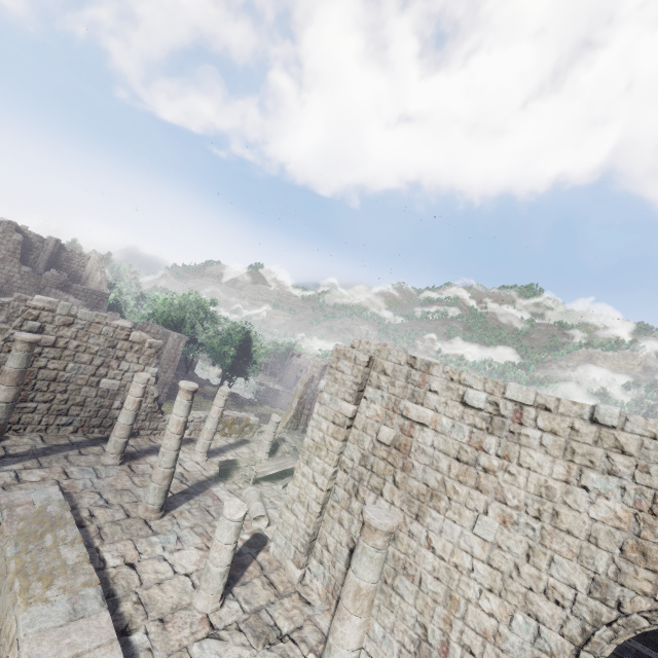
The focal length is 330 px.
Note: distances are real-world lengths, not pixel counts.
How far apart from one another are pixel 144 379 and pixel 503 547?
1190cm

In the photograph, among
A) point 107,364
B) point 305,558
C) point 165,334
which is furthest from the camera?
point 165,334

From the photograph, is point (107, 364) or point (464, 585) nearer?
point (464, 585)

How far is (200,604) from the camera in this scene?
718 cm

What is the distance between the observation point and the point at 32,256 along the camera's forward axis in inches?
1646

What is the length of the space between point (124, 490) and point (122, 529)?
6.78 feet

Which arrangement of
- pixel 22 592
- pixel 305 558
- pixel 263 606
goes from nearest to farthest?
pixel 22 592 → pixel 263 606 → pixel 305 558

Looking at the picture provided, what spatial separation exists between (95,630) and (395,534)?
6.06 metres

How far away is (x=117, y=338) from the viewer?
13.6 metres

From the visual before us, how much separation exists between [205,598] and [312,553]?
3034mm

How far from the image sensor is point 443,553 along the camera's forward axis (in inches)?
283

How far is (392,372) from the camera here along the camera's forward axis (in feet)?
29.5

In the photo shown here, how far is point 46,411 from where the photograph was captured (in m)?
12.3

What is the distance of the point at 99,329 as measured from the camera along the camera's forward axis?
13086 millimetres

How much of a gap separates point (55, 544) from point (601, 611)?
1068 centimetres

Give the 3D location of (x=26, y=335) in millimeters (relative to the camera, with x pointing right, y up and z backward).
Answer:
(-8829, -195, -9594)

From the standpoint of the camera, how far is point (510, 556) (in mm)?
6484

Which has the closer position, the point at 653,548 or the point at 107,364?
the point at 653,548

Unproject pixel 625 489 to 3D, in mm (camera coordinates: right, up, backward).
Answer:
(5188, -2814, -5754)

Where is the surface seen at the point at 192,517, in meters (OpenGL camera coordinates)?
(-4.25, -5.89, -10.27)

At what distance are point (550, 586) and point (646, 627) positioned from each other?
4.21 feet

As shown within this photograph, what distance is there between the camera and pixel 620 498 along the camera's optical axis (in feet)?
18.9
